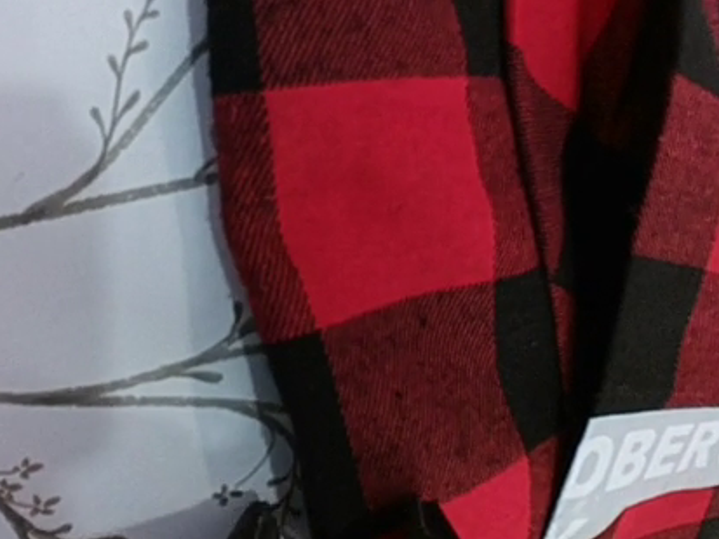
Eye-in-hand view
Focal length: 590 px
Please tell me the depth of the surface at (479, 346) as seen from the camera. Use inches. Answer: It's roughly 4.1 inches from the lens.
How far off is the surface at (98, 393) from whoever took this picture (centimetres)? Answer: Maybe 8.2 centimetres.
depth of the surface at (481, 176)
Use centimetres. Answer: I'd say 10.0 centimetres.
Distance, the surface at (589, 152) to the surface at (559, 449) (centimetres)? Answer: Straight line: 6.4 centimetres.
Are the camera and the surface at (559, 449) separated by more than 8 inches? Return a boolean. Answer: False
